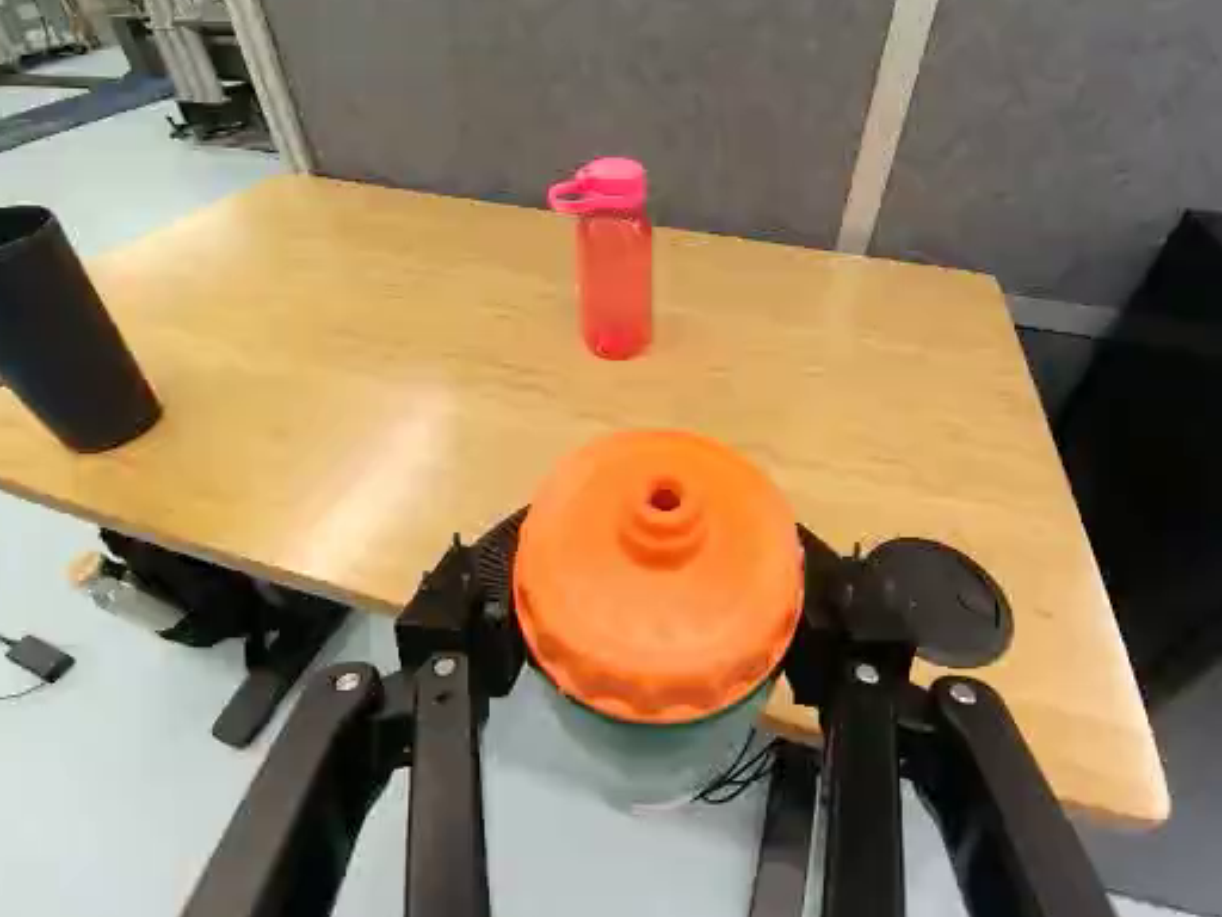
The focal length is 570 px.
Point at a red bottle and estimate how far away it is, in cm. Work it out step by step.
Position in the image: (614, 287)
Endpoints: (594, 161), (612, 358)
Size in pixels = sqrt((612 - 594)^2 + (358 - 161)^2) = 198 px
Actual size: about 17.5 cm
Distance = focal length * actual size / size in pixels = 570 * 17.5 / 198 = 50.4 cm
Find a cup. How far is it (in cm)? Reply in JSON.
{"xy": [48, 337], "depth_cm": 37.3}
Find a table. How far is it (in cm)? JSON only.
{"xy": [872, 376], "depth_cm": 55.6}
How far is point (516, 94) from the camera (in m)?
0.762
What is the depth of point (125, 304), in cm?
60.1
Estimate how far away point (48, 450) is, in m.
0.443
